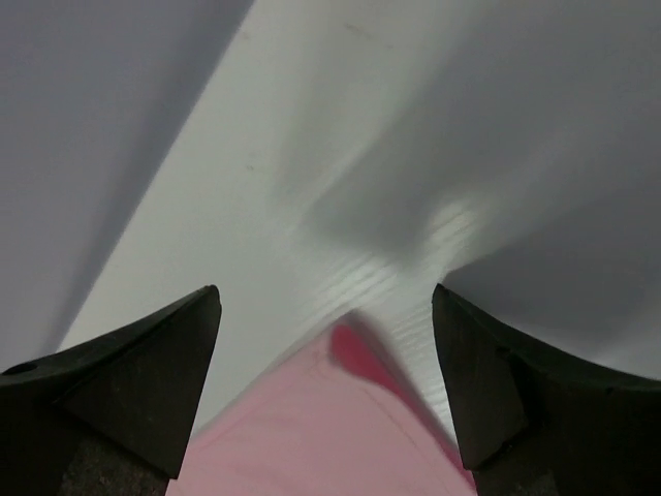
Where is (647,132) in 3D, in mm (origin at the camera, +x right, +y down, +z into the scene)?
(79, -29, 103)

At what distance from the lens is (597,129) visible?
0.353 ft

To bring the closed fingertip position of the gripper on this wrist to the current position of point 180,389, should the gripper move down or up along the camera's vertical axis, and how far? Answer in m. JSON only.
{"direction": "down", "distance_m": 0.021}

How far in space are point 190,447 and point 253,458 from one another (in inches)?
2.46

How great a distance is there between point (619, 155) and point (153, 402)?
13.5 centimetres

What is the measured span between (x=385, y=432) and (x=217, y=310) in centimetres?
9.6

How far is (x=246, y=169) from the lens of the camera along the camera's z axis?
0.172 m

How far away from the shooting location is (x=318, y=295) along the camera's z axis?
0.175m

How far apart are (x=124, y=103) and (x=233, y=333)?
0.121m

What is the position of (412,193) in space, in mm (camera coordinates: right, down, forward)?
(25, -18, 139)

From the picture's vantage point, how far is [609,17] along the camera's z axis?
9.9cm

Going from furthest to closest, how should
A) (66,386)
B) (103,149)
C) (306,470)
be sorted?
(306,470) → (103,149) → (66,386)

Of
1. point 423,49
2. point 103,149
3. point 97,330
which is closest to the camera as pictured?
point 423,49

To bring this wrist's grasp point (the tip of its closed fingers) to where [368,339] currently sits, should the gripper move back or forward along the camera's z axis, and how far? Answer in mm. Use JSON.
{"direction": "forward", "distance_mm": 20}

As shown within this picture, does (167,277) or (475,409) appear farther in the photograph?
(167,277)

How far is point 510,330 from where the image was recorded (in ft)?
0.329

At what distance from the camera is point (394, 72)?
12.9cm

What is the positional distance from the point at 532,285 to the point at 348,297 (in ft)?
0.229

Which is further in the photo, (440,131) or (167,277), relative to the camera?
(167,277)

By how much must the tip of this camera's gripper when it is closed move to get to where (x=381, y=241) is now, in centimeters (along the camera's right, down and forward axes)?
(2.1, -2.0, 0.2)

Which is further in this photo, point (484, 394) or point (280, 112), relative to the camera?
point (280, 112)

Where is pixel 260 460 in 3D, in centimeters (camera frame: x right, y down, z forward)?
(-4.6, 12.6, 23.7)

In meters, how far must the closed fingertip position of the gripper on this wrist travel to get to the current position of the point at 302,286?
0.031

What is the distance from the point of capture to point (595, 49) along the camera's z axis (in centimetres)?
10.3

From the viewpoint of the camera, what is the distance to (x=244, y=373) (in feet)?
0.714

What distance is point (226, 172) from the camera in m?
0.178

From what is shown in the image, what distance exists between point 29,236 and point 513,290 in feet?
0.803
